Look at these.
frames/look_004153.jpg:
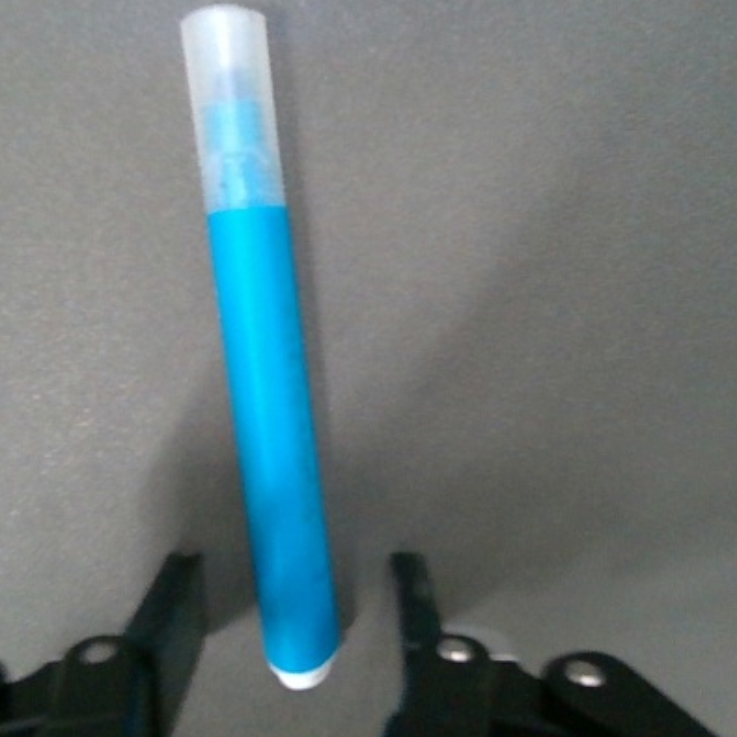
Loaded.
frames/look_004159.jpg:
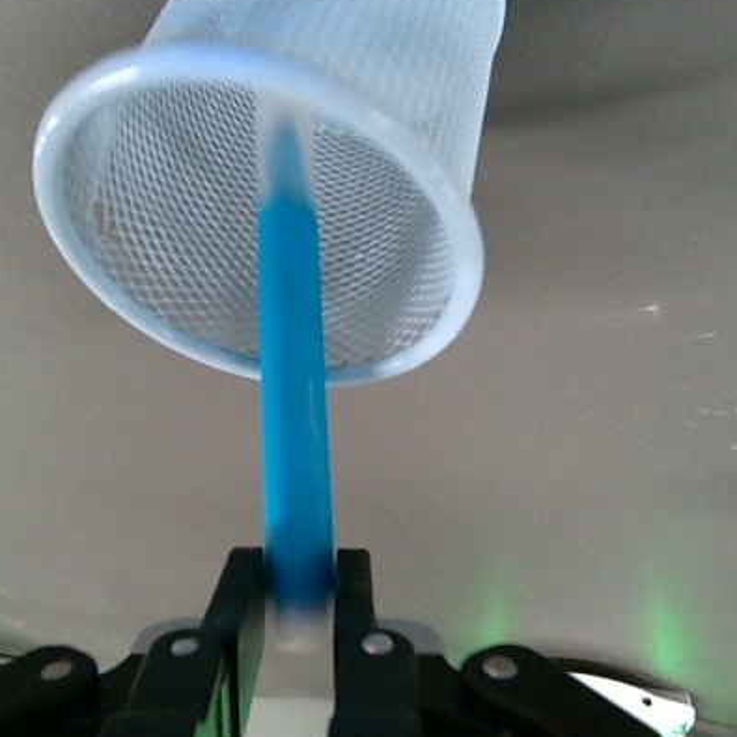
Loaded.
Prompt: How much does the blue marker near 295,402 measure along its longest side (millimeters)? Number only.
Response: 97

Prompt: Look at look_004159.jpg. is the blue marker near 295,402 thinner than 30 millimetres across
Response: yep

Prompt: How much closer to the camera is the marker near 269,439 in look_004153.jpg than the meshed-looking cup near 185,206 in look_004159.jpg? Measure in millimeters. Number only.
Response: 39

